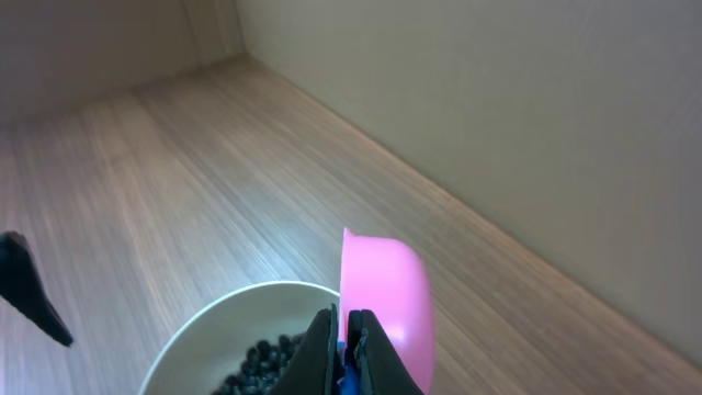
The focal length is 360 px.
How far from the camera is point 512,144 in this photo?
1.229 ft

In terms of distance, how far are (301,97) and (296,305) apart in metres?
0.50

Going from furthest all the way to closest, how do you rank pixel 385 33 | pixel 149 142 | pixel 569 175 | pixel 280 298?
pixel 149 142 → pixel 385 33 → pixel 569 175 → pixel 280 298

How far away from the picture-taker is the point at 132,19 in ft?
2.23

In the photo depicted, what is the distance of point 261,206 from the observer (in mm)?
483

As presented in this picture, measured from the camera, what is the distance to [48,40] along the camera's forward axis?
2.043 feet

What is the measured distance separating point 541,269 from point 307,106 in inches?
18.42

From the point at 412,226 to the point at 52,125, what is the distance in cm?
69.0

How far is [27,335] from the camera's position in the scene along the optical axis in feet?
1.19

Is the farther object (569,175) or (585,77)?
(569,175)

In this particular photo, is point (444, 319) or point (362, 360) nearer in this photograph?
point (362, 360)

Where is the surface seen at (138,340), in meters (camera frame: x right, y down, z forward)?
(-0.209, 0.144, 0.353)

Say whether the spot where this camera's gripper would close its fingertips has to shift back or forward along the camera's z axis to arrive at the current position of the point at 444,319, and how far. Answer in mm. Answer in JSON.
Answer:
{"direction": "forward", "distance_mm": 262}

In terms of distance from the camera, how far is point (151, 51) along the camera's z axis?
2.395 ft

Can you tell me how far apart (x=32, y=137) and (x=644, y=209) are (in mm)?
888

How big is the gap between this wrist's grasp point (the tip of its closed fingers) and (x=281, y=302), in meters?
0.20

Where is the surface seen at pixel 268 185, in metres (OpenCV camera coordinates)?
(-0.114, -0.015, 0.512)

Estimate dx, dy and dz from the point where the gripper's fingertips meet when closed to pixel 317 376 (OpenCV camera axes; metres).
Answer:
(-0.005, -0.004, -0.035)

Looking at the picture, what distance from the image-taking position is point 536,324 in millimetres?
349

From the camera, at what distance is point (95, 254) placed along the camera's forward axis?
435 millimetres

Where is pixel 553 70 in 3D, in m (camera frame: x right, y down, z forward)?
(0.180, -0.110, 0.308)

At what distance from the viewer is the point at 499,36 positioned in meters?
0.34

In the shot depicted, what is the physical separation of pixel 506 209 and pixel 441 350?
0.605 feet

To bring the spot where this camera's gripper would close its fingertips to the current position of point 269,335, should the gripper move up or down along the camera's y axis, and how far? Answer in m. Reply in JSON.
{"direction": "down", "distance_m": 0.081}

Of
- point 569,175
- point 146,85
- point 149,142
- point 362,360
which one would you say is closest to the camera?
point 362,360

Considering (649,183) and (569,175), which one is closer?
(649,183)

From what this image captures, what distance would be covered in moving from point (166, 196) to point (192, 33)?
17.30 inches
